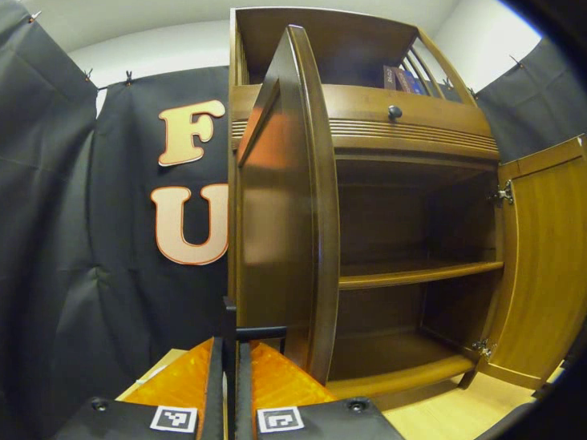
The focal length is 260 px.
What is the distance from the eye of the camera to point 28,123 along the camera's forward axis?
1.353ft

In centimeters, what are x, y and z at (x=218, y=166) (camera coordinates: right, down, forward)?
(-26.3, -22.1, 87.3)

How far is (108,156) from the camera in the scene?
0.829m

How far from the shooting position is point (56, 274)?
0.549 meters

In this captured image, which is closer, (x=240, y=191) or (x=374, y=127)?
(x=240, y=191)

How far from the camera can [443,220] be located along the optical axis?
670 millimetres

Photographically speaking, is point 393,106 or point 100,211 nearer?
point 393,106

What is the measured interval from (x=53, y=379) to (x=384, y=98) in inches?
48.97

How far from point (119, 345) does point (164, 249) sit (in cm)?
49.7

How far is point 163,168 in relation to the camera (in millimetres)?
868

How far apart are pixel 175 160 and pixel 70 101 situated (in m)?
0.576

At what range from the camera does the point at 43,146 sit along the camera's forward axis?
1.660 ft

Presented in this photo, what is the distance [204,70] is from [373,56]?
753 mm

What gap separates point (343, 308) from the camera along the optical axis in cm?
74.9

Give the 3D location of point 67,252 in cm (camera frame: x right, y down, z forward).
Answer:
(-75.5, 13.3, 61.5)

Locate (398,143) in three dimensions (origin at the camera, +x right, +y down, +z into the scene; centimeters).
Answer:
(19.1, -14.9, 41.0)

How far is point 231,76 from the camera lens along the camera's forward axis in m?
0.424

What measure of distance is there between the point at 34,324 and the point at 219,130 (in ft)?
3.307

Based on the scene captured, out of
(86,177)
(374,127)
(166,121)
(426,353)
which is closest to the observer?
(374,127)

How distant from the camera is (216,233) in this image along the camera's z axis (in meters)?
0.863

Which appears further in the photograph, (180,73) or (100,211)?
(180,73)

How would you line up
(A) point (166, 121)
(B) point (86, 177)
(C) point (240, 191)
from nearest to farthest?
1. (C) point (240, 191)
2. (B) point (86, 177)
3. (A) point (166, 121)

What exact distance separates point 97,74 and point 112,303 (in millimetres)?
1578
